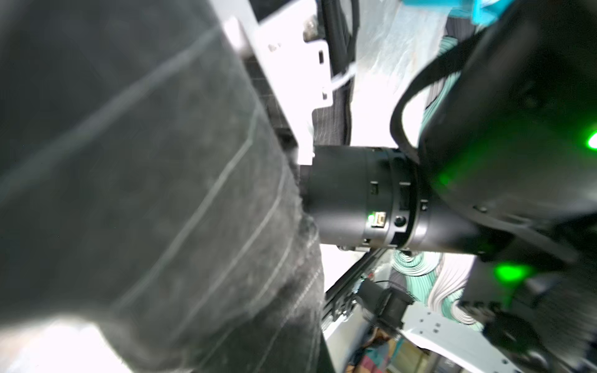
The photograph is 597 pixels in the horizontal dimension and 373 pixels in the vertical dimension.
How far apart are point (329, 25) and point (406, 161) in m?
0.072

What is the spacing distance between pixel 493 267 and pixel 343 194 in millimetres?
88

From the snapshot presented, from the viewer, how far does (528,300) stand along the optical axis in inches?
3.50

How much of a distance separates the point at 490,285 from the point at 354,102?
0.248 m

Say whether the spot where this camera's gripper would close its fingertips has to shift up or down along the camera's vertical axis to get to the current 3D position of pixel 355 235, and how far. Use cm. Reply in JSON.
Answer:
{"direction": "up", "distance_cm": 2.9}

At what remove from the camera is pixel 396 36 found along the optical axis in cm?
32.8

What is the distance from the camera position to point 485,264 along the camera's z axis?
0.115m

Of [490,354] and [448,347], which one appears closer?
[490,354]

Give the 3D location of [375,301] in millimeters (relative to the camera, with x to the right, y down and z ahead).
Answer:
(183, 235, 472)

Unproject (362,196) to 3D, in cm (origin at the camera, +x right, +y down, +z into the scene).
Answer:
(3.4, 0.3, 10.3)

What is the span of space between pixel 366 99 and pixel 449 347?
1.274ft

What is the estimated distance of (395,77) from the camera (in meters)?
0.364

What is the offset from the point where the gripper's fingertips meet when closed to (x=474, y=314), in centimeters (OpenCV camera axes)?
(9.7, 1.1, 1.7)

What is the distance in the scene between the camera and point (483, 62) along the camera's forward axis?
6.0 centimetres

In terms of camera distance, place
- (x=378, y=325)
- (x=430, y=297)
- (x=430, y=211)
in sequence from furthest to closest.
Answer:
(x=430, y=297), (x=378, y=325), (x=430, y=211)

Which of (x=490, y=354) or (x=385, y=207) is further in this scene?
(x=490, y=354)

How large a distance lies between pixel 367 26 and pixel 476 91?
0.269 meters

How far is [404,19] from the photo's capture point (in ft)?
1.086

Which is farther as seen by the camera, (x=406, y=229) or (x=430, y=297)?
(x=430, y=297)

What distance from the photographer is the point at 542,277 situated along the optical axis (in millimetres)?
88

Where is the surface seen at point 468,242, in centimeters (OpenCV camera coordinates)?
(8.8, 2.4, 10.5)

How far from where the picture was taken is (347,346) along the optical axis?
26.01 inches

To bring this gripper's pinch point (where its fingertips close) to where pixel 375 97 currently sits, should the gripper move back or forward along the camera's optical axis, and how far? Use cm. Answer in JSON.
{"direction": "forward", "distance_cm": 23.9}

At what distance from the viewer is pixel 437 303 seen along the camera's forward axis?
2.296 feet

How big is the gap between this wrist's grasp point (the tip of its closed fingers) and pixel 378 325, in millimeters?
454

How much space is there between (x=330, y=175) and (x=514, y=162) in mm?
64

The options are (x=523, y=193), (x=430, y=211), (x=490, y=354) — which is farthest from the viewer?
(x=490, y=354)
